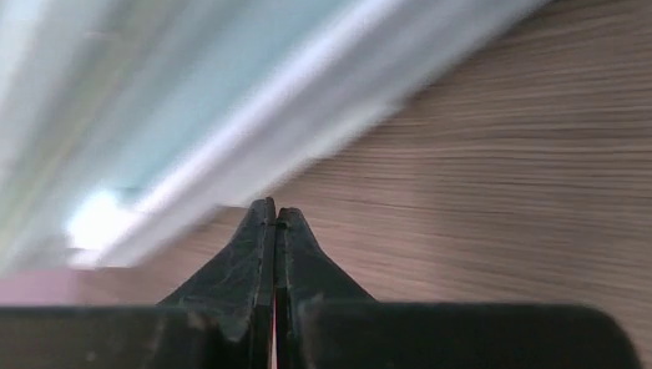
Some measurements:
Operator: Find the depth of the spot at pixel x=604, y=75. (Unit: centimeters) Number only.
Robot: 16.6
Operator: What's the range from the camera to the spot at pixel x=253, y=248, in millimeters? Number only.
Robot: 109
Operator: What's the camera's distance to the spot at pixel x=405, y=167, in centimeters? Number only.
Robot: 21.8
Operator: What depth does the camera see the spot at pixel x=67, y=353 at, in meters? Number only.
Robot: 0.032
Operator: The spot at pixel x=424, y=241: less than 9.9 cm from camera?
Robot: Nope
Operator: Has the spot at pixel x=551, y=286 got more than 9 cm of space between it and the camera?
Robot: Yep
